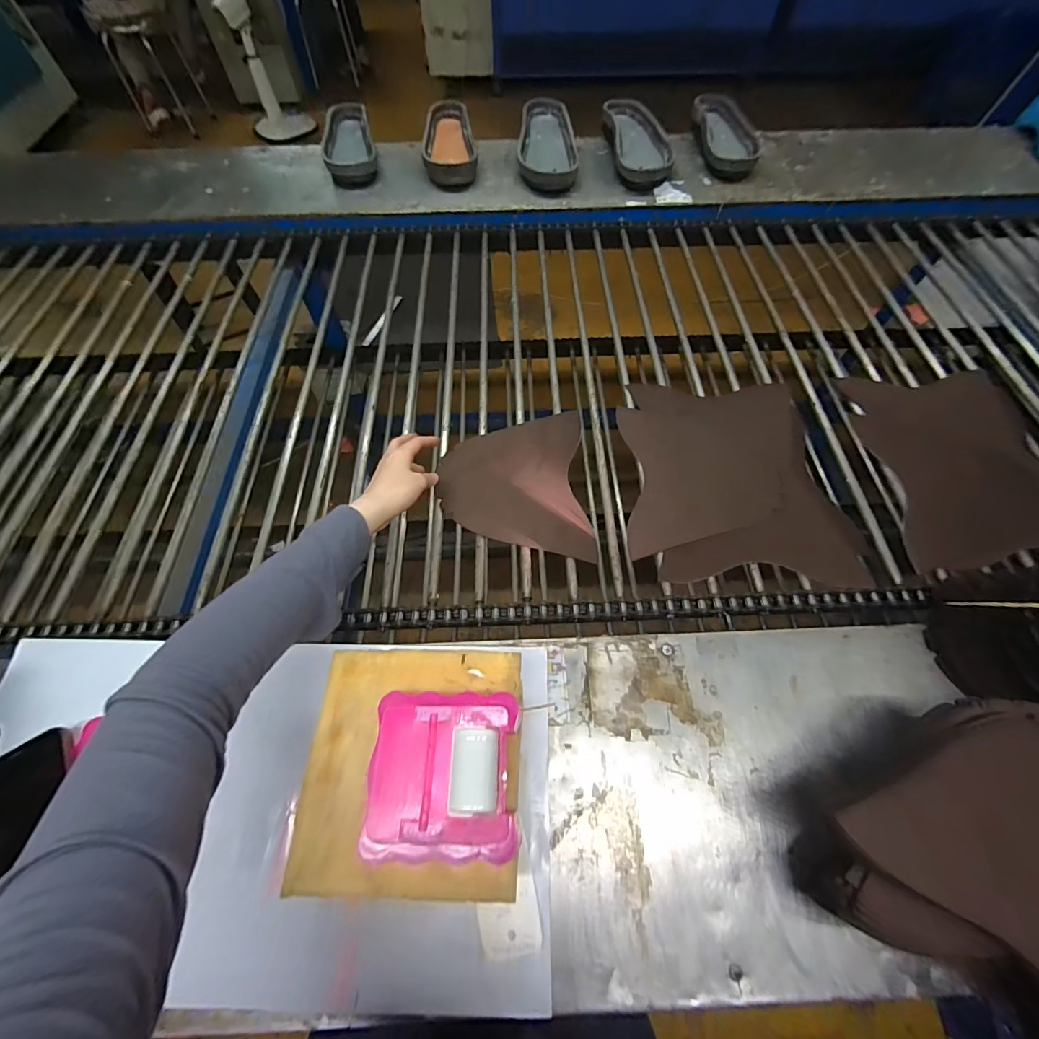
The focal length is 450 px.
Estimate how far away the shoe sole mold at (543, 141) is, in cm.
97.8
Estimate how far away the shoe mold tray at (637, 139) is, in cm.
98.4
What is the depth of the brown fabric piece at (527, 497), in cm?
61.6
